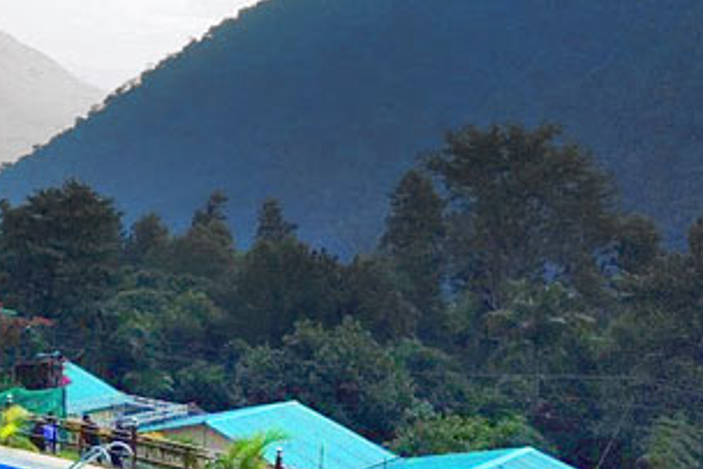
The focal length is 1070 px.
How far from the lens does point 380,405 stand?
3303 cm

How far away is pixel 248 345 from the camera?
129 ft

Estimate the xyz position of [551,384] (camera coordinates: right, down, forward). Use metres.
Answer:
(6.96, 5.30, 38.36)

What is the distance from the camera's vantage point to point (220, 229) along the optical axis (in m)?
57.6

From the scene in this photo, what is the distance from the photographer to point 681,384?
3866cm

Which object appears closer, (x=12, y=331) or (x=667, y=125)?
(x=12, y=331)

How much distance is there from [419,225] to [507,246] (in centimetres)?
492

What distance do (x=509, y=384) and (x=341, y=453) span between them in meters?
17.8

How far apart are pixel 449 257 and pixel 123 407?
3281 cm

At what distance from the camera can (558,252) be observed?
57.1 metres

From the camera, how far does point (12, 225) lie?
3966 cm

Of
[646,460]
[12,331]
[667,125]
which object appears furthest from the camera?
[667,125]

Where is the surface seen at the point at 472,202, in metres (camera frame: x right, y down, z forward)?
(6.39, -1.69, 58.44)

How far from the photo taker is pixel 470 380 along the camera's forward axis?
1519 inches

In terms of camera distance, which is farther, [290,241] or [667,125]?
[667,125]

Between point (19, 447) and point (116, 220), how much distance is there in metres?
27.8

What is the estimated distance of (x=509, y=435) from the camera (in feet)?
99.9

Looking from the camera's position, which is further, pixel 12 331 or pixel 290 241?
pixel 290 241

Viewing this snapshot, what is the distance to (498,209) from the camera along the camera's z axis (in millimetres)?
57235

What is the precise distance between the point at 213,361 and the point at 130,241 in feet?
64.5

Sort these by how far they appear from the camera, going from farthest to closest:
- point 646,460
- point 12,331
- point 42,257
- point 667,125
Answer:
point 667,125, point 42,257, point 646,460, point 12,331

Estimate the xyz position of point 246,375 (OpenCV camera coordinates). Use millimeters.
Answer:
(-3420, 4601, 34490)

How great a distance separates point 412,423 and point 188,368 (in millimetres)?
8632
